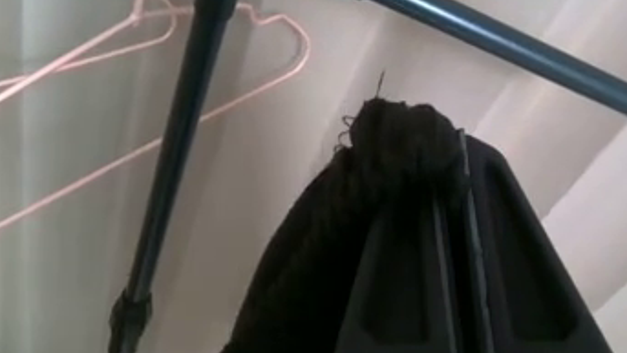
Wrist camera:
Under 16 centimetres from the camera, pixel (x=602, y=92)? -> no
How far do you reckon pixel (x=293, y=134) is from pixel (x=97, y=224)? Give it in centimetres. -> Looks like 32.4 centimetres.
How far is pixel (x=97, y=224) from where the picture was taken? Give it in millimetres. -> 832 millimetres.
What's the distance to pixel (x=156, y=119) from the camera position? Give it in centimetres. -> That's 69.1 centimetres.
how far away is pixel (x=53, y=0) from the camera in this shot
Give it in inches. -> Approximately 22.2 inches.
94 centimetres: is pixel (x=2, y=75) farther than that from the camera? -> no
